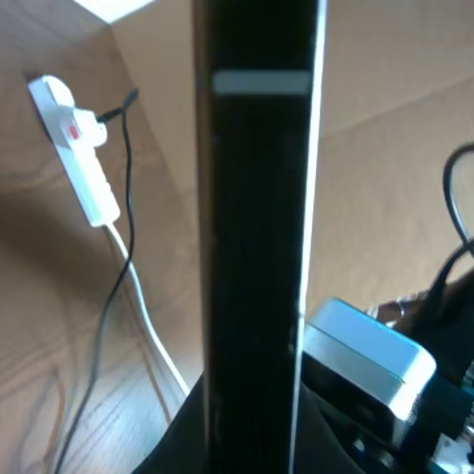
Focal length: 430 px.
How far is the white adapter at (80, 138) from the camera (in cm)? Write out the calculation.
Physical size ~ 20.3 cm
Endpoints: (52, 77), (116, 217)
Size in the image = sqrt((116 - 52)**2 + (217 - 77)**2) = 154 px
Distance from the camera = focal length * physical size / size in the image = 430 * 20.3 / 154 = 56.7 cm
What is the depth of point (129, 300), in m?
0.614
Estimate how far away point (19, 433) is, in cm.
35.7
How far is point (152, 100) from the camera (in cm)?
97.7
